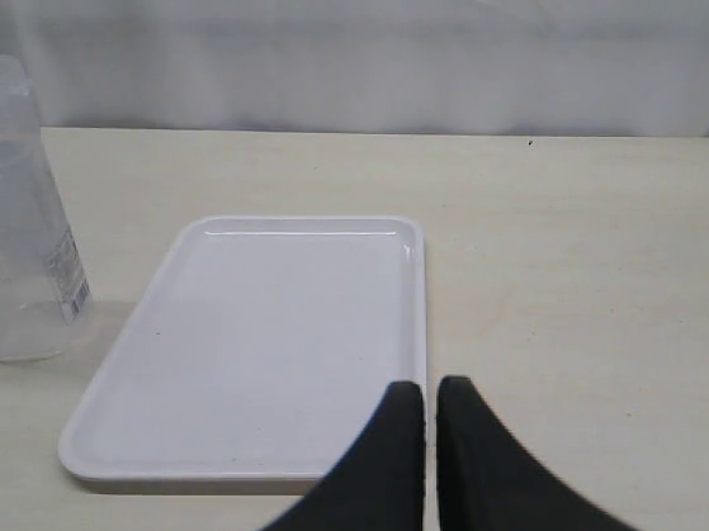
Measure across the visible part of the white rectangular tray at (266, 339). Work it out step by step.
Physical size ≈ 18.9 cm
Opposite edges: (112, 349), (425, 349)
Size in pixels = 425 - 112 = 313 px
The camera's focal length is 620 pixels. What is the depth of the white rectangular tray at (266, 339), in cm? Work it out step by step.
Distance = focal length × physical size / size in pixels = 620 × 18.9 / 313 = 37.4 cm
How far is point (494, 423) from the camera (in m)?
0.096
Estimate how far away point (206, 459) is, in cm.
31.9
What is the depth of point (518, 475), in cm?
7.9
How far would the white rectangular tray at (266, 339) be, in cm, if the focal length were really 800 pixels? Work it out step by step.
Distance = focal length × physical size / size in pixels = 800 × 18.9 / 313 = 48.3 cm
